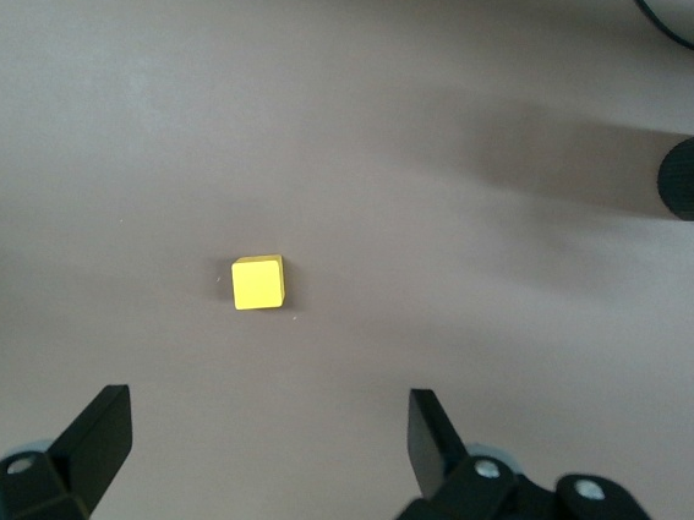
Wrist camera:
Exceeds 100 millimetres in width: the block @ (260, 283)? (yes/no) no
Where along the depth axis is the block @ (260, 283), counting from the camera? No need to be exact. Write numbers in words. four hundred ninety-four millimetres
